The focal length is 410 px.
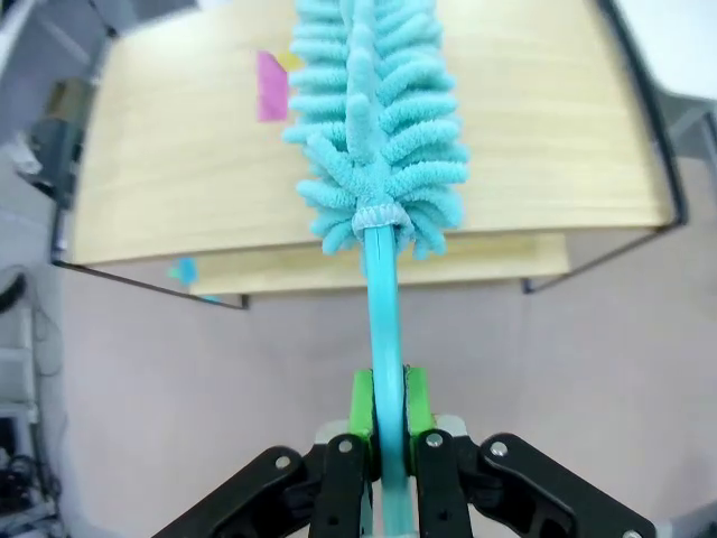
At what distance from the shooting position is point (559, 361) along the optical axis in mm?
509

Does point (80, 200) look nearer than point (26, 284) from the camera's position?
Yes

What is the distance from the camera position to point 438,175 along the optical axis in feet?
0.390

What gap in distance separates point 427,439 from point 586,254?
52.8 cm

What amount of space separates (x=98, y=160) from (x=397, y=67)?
242 millimetres

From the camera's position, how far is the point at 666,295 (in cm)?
50.2

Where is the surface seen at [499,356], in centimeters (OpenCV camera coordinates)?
(18.4, 10.9, 52.0)

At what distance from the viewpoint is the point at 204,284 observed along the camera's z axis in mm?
411

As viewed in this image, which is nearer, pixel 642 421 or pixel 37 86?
pixel 642 421

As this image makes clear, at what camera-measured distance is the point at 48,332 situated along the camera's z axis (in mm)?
1581

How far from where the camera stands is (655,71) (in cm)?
55.6

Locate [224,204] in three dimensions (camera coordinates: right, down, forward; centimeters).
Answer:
(-8.1, -4.2, 22.7)

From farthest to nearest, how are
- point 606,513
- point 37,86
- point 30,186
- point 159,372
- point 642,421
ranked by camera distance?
point 37,86 → point 30,186 → point 159,372 → point 642,421 → point 606,513

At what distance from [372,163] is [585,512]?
110 mm

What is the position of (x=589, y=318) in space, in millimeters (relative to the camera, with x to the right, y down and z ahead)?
(321, 61, 513)

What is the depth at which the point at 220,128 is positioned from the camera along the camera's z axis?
0.773 ft

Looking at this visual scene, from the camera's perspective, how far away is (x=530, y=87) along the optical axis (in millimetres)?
217

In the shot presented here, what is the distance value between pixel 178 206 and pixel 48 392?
203.3 centimetres

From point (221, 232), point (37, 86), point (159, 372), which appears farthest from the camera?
point (37, 86)

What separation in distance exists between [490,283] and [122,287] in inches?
22.84

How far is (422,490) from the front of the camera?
8.7 centimetres

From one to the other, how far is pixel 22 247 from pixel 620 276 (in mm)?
2564

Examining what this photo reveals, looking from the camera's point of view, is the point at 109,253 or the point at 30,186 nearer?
the point at 109,253
